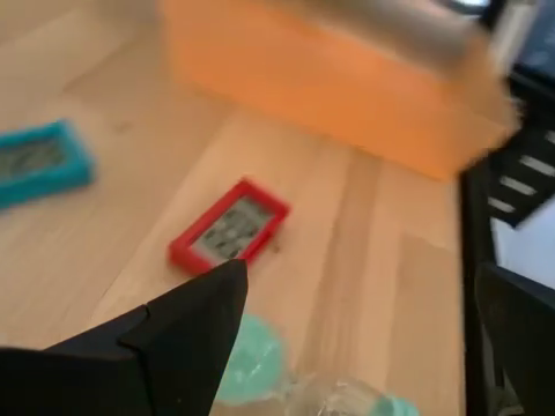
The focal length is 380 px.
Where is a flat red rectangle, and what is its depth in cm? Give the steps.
Location: (229, 225)
Edges: (187, 273), (272, 195)
Span in pixels = sqrt((272 - 187)^2 + (273 - 195)^2) = 115 px
Actual span ≈ 6.2 cm
Distance from the camera = focal length * actual span / span in pixels = 380 * 6.2 / 115 = 20.5 cm
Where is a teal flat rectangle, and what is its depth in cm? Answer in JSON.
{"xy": [15, 168], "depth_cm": 17.7}
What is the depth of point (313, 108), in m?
0.27
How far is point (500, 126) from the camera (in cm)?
26.1
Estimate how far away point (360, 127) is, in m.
0.28
